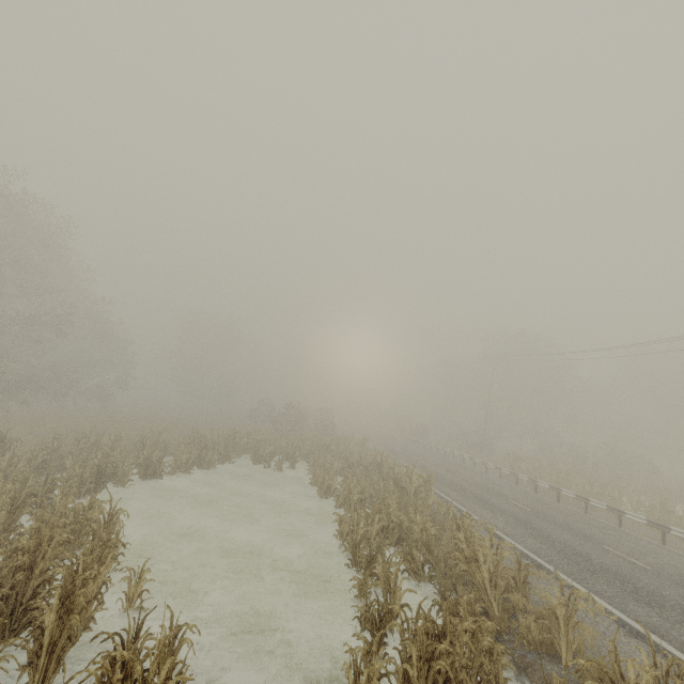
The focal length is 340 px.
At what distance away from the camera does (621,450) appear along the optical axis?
109ft

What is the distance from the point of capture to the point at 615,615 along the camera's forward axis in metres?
8.38

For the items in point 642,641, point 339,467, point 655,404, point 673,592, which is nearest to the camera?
point 642,641

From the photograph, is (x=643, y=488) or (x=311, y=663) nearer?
(x=311, y=663)

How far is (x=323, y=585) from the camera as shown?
33.0ft

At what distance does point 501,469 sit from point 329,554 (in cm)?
1901

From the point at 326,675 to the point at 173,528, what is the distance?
8579mm

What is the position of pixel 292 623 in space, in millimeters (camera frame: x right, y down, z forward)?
(-1193, 6761, 8211)

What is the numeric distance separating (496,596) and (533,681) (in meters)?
1.62

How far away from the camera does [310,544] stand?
1274 centimetres

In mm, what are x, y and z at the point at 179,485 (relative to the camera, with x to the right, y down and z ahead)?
(-8429, 7434, 17688)

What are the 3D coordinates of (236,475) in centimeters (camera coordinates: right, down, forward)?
(-648, 819, 2105)

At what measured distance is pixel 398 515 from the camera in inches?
472

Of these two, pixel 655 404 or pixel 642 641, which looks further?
pixel 655 404

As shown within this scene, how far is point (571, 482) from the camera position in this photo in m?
21.6

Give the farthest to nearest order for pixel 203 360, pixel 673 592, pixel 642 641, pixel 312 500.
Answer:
1. pixel 203 360
2. pixel 312 500
3. pixel 673 592
4. pixel 642 641

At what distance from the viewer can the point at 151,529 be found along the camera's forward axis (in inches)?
491

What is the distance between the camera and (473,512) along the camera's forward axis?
52.2ft

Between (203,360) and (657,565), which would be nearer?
(657,565)
